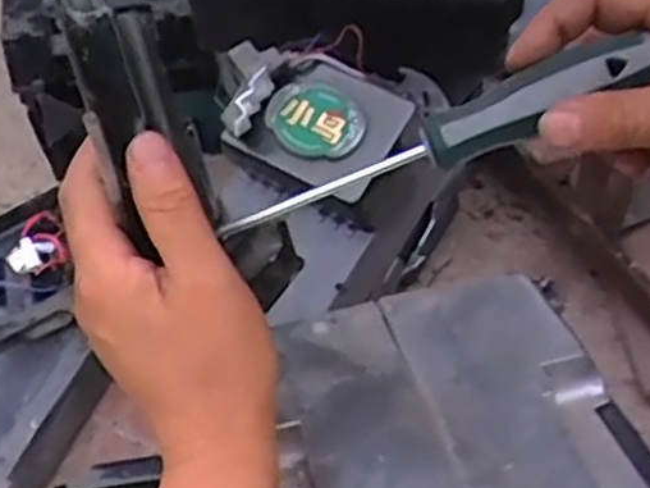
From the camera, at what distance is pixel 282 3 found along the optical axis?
2.668 ft

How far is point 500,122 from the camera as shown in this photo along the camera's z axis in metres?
0.34

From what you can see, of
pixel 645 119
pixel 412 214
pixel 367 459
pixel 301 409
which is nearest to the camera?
pixel 645 119

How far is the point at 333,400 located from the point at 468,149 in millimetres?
143

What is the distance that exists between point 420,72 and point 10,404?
0.50 m

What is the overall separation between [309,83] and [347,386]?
43.2 centimetres

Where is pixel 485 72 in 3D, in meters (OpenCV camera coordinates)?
(0.161, -0.172, 0.865)

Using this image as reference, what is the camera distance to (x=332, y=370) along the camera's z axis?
0.44 meters

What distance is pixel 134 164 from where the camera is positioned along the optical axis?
32.0 cm

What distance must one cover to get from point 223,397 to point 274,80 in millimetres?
504

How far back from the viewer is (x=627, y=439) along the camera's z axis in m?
0.40

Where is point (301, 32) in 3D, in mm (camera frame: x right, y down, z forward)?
(-23, -203, 838)

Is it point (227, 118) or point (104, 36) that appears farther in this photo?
point (227, 118)

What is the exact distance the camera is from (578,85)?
33.0 cm

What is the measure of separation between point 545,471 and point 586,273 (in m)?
0.64

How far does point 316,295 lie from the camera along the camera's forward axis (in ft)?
2.55

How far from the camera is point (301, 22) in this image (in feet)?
2.71

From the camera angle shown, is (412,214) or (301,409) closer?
(301,409)

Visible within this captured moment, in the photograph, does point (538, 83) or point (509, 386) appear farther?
point (509, 386)

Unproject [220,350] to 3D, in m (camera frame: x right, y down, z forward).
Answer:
(-0.038, 0.039, 0.319)

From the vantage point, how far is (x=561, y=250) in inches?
39.25

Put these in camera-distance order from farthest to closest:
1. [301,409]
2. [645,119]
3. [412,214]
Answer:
[412,214]
[301,409]
[645,119]

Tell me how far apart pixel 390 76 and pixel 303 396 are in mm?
521
